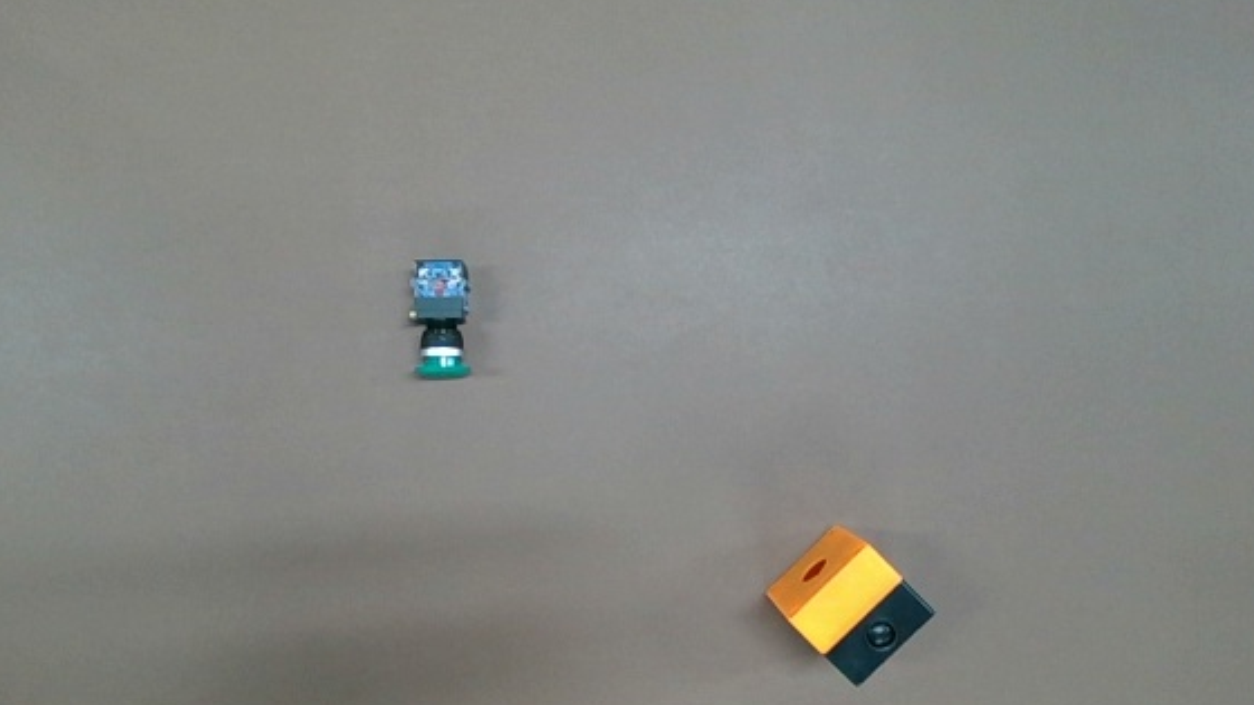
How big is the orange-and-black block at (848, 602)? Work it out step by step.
Real span ~ 9.1 cm
Edges: (801, 555), (896, 650)
Apparent span = sqrt((896 - 801)**2 + (650 - 555)**2) = 134 px
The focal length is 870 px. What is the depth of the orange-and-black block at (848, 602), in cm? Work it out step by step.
Distance from the camera = focal length * real span / apparent span = 870 * 9.1 / 134 = 59.1 cm
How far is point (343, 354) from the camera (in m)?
0.62
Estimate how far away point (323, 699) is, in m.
0.64
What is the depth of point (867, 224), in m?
0.61
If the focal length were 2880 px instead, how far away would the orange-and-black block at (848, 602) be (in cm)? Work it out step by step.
Distance from the camera = focal length * real span / apparent span = 2880 * 9.1 / 134 = 195.6 cm
